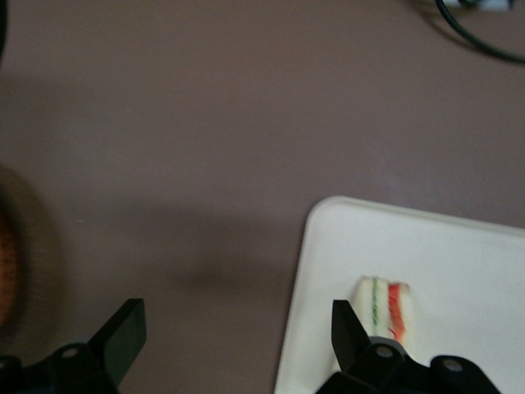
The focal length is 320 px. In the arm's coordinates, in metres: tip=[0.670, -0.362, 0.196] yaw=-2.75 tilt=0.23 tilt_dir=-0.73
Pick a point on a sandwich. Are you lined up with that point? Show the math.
Sandwich: pixel (385, 305)
Going straight down, the gripper lands at: (270, 254)
Gap right in the image ≈ 0.117 m
Gap up in the image ≈ -0.048 m
Image right, in the arm's axes = (cos(yaw), sin(yaw)) = (cos(-2.75), sin(-2.75)) = (-0.924, -0.382)
Image up, in the arm's axes = (-sin(yaw), cos(yaw)) = (0.382, -0.924)
Move = gap right × image right + gap up × image up = 0.117 × (-0.924, -0.382) + (-0.048) × (0.382, -0.924) = (-0.126, 0.000) m
Target = tip + move = (0.670, -0.362) + (-0.126, 0.000) = (0.544, -0.362) m
Distance to move = √((-0.126)² + 0.000²) = 0.126 m
Lined up (within 0.02 m)? 0.126 ≥ 0.02, so no
